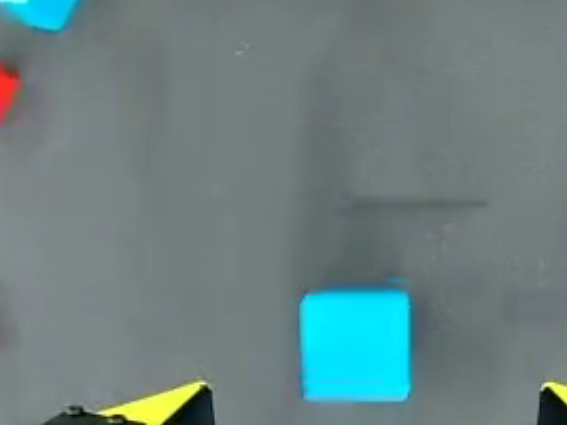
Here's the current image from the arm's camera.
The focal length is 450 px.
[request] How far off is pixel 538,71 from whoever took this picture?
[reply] 0.147 meters
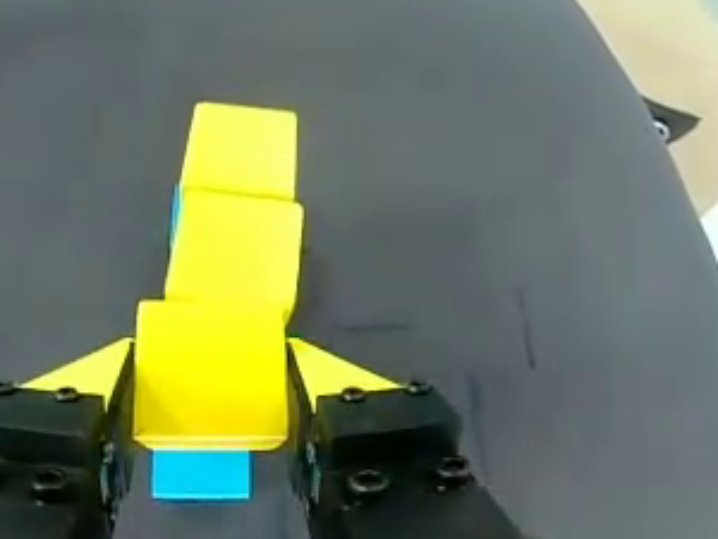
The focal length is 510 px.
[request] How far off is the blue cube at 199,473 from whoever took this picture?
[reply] 0.142 meters
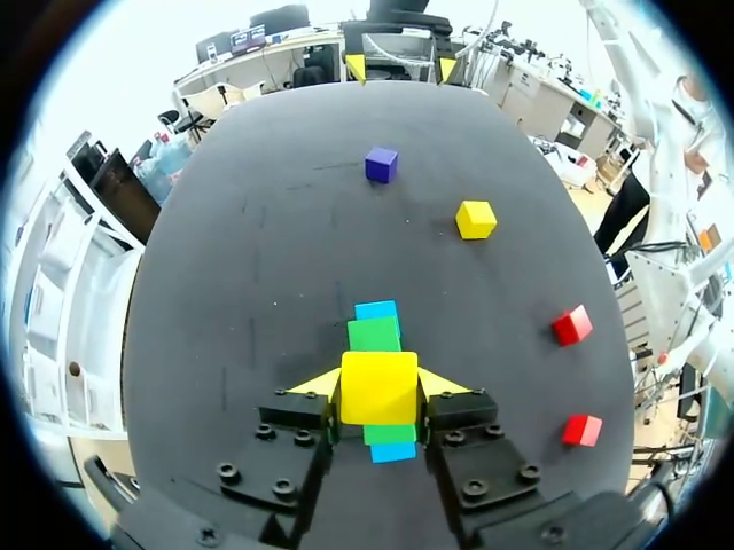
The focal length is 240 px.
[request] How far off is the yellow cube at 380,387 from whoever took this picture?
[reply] 0.088 meters
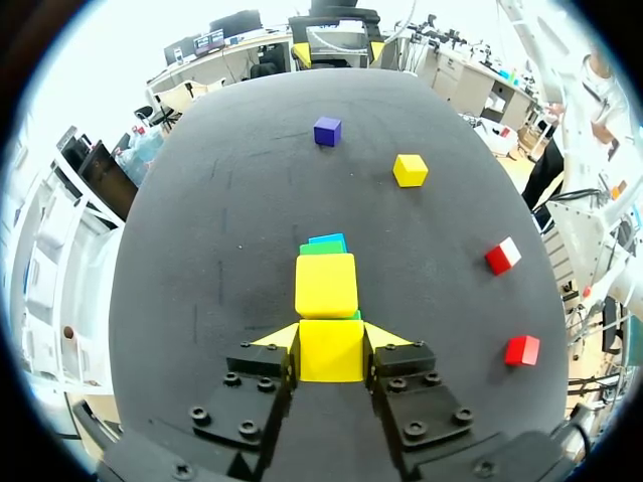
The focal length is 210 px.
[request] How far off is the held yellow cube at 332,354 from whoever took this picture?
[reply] 0.095 meters
